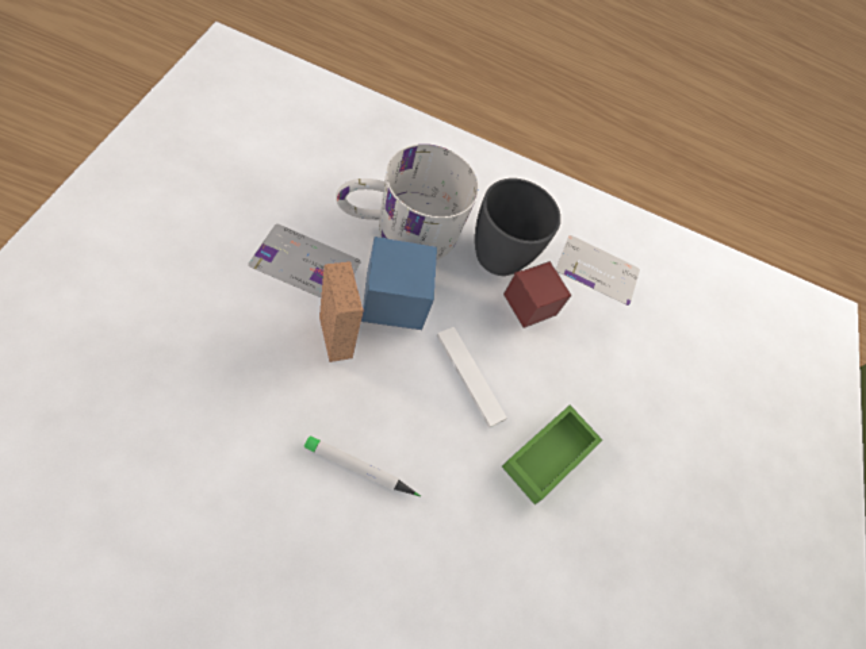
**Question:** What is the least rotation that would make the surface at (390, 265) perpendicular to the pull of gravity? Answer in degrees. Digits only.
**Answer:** 0

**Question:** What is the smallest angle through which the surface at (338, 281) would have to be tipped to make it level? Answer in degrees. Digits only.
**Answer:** 0

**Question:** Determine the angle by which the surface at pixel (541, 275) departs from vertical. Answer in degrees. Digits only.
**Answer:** 90

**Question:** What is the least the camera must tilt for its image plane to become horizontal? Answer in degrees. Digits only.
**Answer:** 31

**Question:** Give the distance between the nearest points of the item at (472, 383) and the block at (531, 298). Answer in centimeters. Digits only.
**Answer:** 6

